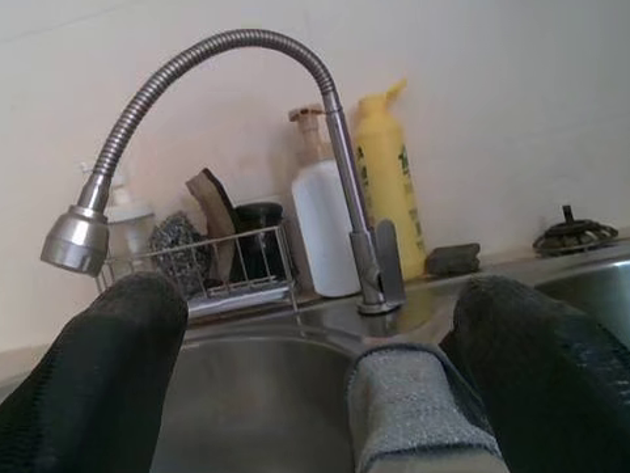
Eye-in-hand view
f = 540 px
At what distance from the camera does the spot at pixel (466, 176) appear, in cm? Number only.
57.5

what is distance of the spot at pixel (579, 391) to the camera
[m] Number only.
0.066

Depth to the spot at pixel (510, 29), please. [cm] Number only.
55.4

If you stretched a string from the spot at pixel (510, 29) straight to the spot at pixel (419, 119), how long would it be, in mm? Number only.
128

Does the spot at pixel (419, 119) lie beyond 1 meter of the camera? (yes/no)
No

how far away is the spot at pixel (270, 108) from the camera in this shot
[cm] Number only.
57.9

